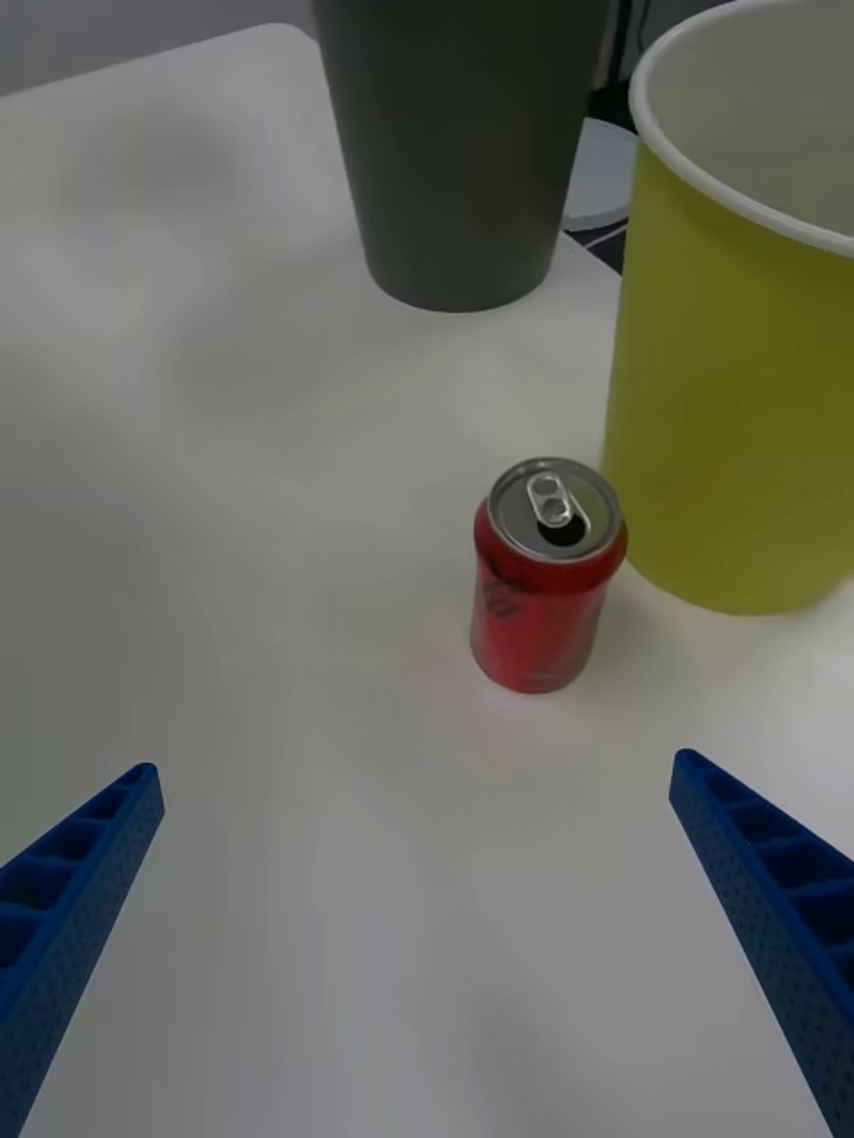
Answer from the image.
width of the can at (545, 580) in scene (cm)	5.5
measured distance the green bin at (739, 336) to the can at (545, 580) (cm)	11.3
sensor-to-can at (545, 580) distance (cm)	27.4
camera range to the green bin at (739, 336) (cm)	25.2
